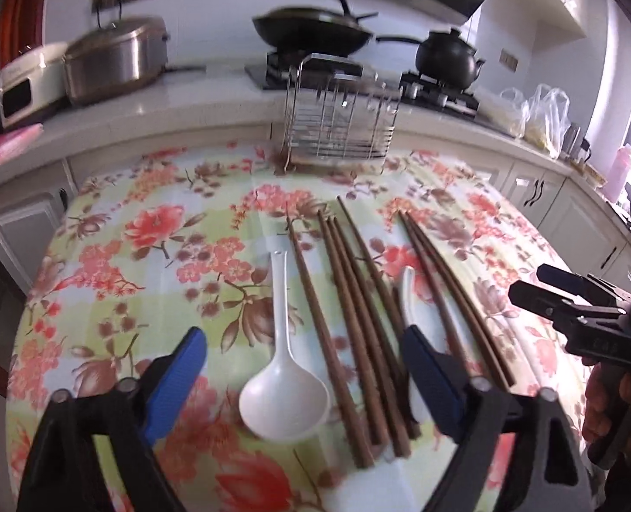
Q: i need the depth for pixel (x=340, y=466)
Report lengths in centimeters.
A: Roughly 13.7 centimeters
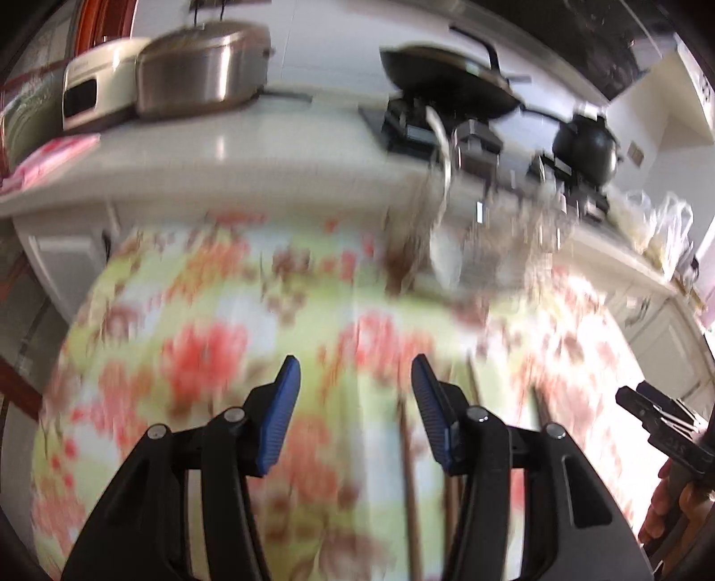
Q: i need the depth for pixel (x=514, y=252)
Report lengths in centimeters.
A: Roughly 24.9 centimeters
